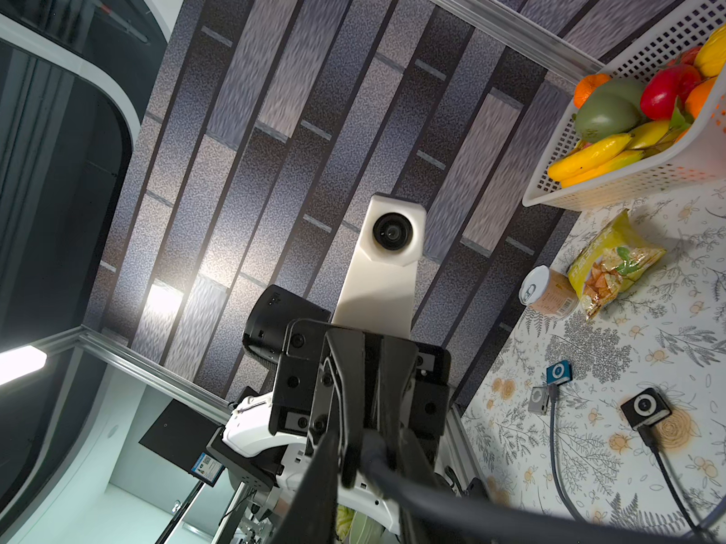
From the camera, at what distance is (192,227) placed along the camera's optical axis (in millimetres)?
718

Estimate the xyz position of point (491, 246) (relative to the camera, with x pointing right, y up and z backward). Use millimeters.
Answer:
(297, 54, -705)

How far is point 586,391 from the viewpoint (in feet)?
1.422

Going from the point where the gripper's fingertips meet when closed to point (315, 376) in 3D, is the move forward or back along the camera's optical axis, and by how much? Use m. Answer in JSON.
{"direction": "forward", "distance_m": 0.083}

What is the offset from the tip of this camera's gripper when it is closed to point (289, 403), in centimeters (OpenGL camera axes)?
(-4.3, -1.9, -7.9)

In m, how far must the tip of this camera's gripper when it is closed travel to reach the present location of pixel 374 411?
0.033

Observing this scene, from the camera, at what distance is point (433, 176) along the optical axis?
68.9 cm

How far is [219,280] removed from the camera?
73.5 cm

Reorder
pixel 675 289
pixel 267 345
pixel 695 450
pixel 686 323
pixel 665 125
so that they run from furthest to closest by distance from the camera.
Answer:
pixel 665 125 > pixel 675 289 > pixel 686 323 > pixel 695 450 > pixel 267 345

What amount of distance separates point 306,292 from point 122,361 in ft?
1.629

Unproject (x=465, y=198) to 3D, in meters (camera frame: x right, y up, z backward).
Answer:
(0.233, 0.155, -0.693)

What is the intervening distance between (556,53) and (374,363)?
0.770 meters

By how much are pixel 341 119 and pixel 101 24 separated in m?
2.148

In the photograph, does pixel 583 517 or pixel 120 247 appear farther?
pixel 120 247

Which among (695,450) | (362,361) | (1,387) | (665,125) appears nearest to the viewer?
(362,361)

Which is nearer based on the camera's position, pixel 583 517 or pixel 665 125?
pixel 583 517

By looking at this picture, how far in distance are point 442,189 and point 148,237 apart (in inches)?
27.59

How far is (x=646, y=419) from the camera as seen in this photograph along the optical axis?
1.093ft

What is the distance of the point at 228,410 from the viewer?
771mm

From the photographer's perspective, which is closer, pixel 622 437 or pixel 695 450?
pixel 695 450

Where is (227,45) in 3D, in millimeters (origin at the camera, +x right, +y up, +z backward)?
(-294, 458, -662)

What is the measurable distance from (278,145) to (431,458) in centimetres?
67.6

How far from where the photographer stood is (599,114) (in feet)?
1.670

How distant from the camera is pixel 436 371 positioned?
0.586 ft

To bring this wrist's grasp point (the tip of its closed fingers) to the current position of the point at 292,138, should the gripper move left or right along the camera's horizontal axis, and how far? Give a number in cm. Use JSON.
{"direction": "left", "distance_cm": 15.8}

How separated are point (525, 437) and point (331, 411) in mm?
494

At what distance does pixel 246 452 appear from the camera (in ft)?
1.379
